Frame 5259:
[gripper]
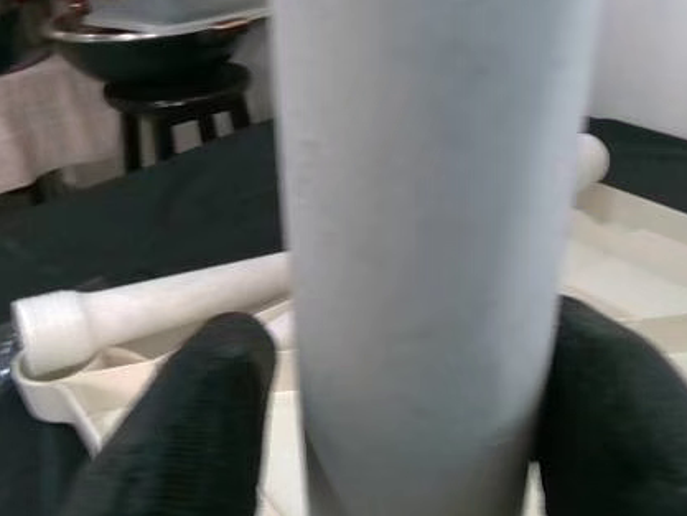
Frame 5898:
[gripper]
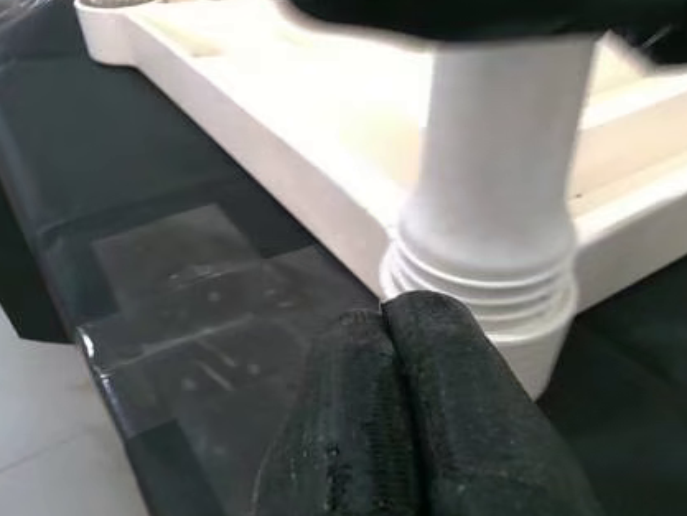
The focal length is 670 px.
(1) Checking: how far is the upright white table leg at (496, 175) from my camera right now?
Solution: 16 centimeters.
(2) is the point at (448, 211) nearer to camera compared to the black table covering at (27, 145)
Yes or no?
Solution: Yes.
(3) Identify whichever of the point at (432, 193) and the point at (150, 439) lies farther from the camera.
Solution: The point at (150, 439).
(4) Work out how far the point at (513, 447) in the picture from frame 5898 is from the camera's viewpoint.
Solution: 6 centimeters.
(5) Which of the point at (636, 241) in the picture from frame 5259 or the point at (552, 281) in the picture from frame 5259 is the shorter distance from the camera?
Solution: The point at (552, 281) in the picture from frame 5259.
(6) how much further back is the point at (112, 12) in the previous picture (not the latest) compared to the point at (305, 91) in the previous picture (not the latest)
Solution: 95 centimeters.
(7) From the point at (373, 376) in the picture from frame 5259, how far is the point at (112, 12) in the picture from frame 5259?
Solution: 108 centimeters.
